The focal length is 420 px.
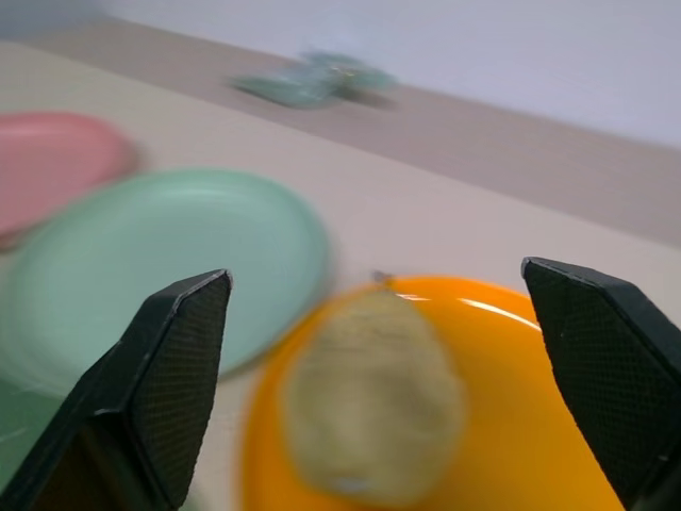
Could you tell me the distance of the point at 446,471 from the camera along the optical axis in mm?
177

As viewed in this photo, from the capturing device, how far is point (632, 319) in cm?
6.7

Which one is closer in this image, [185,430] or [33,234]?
[185,430]

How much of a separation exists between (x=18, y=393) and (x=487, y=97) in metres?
0.524

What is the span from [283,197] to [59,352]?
6.61 inches

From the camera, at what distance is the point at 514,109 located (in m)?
0.499

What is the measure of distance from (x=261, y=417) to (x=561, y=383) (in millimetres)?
140

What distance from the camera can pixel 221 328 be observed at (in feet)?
0.306

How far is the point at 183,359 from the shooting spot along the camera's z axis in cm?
7.2

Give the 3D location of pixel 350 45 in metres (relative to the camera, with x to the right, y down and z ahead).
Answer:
(0.020, -0.273, 0.544)

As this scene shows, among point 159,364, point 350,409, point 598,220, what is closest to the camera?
point 159,364

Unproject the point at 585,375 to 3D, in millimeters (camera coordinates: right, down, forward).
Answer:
(46, 22, 77)

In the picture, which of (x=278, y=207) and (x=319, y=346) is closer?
(x=319, y=346)

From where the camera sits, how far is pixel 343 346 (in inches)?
7.47

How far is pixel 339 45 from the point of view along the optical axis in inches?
21.68

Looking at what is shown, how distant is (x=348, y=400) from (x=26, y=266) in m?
0.222

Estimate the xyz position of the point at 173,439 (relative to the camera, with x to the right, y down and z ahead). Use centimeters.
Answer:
(-2.6, 3.0, 6.7)

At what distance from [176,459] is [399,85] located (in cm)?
54.3

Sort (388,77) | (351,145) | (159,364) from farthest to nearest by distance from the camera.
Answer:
(388,77)
(351,145)
(159,364)

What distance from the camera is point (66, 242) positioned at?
283 mm

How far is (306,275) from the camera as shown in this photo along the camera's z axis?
0.255m

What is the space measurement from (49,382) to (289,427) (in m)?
0.132

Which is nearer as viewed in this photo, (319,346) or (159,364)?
(159,364)
